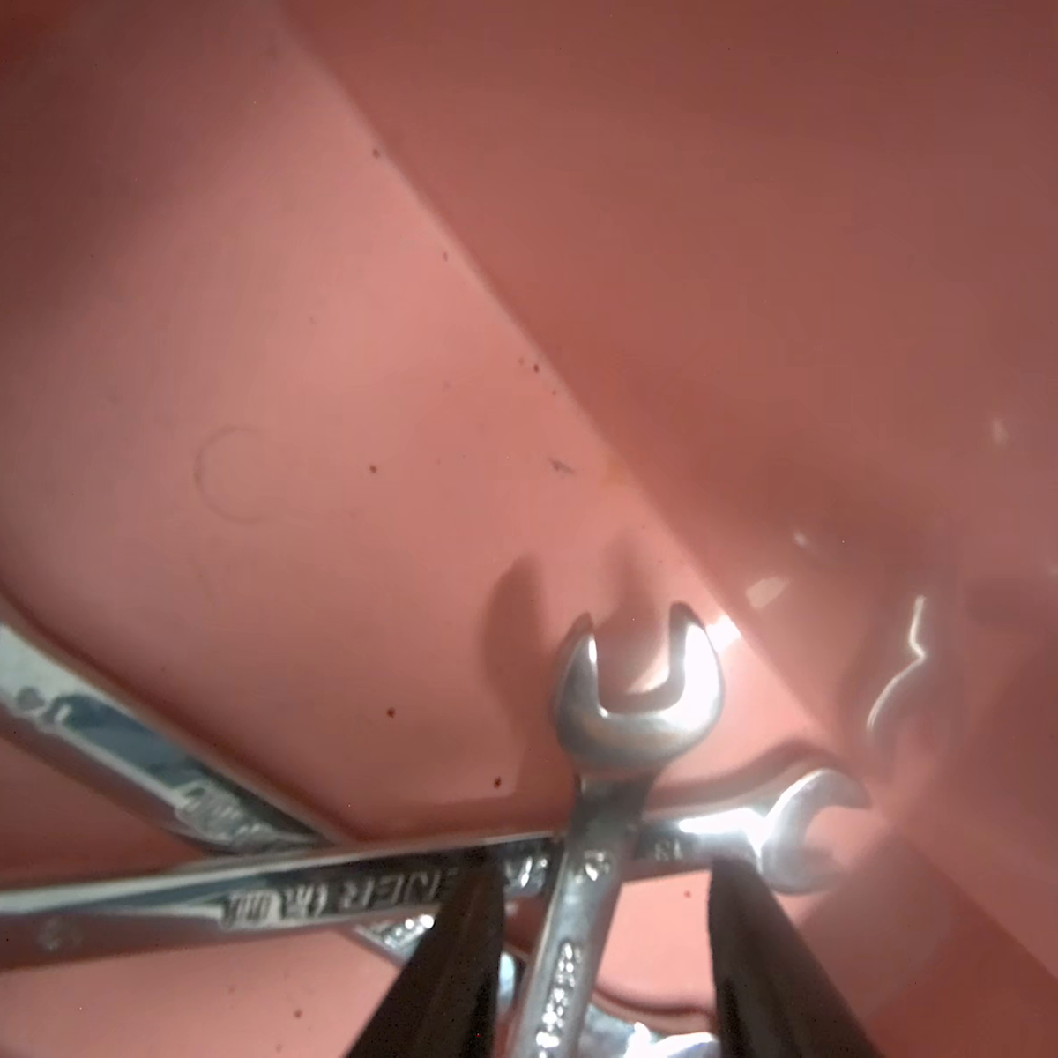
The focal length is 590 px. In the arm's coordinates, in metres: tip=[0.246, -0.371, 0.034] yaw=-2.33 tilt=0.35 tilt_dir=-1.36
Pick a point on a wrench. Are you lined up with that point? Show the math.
Wrench: pixel (640, 734)
Going straight down, the gripper lands at: (604, 828)
Offset right in the image ≈ 0.006 m
Offset up in the image ≈ 0.017 m
Image right, in the arm's axes = (cos(yaw), sin(yaw)) = (cos(-2.33), sin(-2.33)) = (-0.688, -0.725)
Image up, in the arm's axes = (-sin(yaw), cos(yaw)) = (0.725, -0.688)
Move = offset right * image right + offset up * image up = 0.006 * (-0.688, -0.725) + 0.017 * (0.725, -0.688) = (0.008, -0.016) m
Target = tip + move = (0.246, -0.371) + (0.008, -0.016) = (0.254, -0.387) m
Distance to move = sqrt(0.008^2 + (-0.016)^2) = 0.018 m
Lined up (within 0.02 m)? 0.018 < 0.02, so yes
